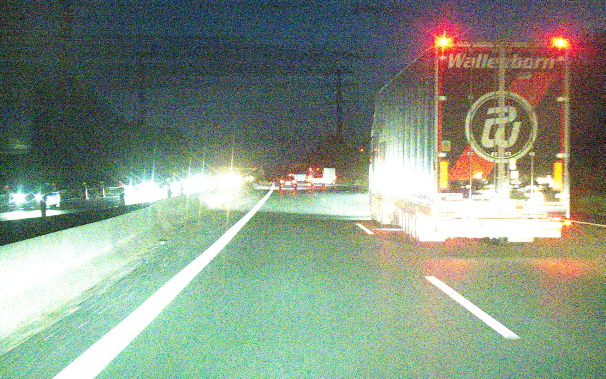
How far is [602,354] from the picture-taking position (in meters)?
9.50

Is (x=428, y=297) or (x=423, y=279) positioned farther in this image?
(x=423, y=279)

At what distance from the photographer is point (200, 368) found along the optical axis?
8.66 m

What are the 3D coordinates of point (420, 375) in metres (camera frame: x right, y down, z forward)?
(0.93, 1.47, 8.44)

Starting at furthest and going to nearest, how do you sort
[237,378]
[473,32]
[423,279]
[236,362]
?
[473,32] > [423,279] > [236,362] > [237,378]

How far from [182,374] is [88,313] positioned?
419 cm

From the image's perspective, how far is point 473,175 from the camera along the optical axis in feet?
62.7

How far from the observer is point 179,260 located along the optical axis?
19511 mm

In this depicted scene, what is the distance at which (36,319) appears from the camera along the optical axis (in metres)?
10.9

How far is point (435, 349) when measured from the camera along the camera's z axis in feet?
31.6

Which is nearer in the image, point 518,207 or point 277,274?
point 277,274

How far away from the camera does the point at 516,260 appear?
19847mm

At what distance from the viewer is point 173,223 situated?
3094 cm

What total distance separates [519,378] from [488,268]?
10.0 metres

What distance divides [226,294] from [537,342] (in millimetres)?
5003

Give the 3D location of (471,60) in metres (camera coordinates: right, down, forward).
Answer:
(3.00, -2.20, 19.04)

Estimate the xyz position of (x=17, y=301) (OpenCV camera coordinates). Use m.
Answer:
(-2.83, 1.15, 10.78)

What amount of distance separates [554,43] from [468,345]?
33.6 ft

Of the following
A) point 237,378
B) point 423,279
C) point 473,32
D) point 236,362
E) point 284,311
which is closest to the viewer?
point 237,378

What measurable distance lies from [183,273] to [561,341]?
7999 mm

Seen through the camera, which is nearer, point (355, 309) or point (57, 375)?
point (57, 375)

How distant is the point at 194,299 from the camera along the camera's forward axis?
13489 mm

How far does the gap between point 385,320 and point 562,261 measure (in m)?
9.09
